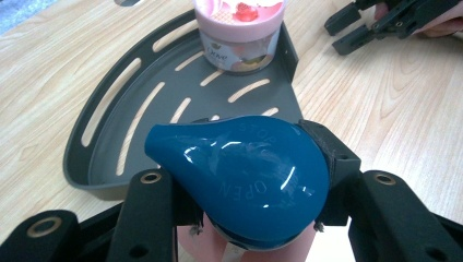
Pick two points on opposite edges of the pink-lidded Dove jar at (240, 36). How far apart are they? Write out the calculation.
True size ~ 8.2 cm
Edges: (201, 36), (277, 36)
Size in the image = 277 - 201 = 76 px
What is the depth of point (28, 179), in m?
0.229
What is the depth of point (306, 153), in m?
0.073
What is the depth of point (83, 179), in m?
0.213
